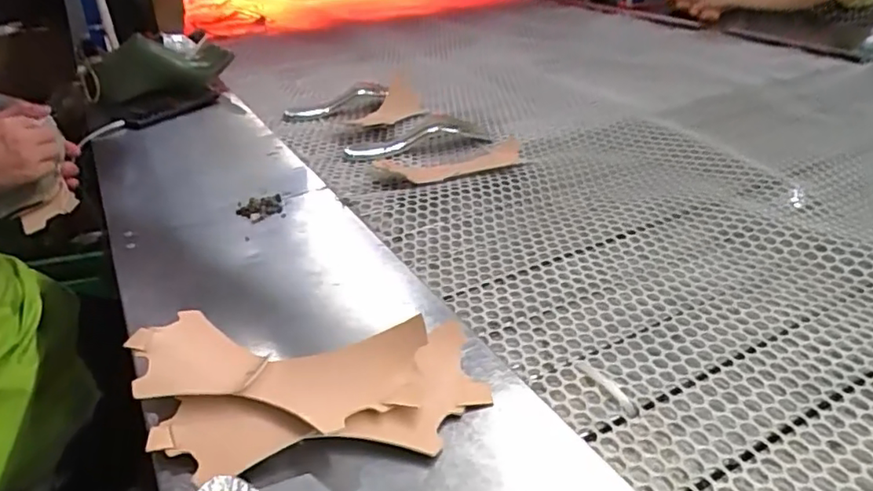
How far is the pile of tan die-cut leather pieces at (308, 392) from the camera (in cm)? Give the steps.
Edges: (148, 430), (492, 392)
Physical size ≈ 24.7 cm
Size in the image = √((492 − 148)² + (430 − 392)²) = 346 px
Focal length ≈ 580 px
Distance = focal length × physical size ÷ size in the image = 580 × 24.7 ÷ 346 = 41.4 cm
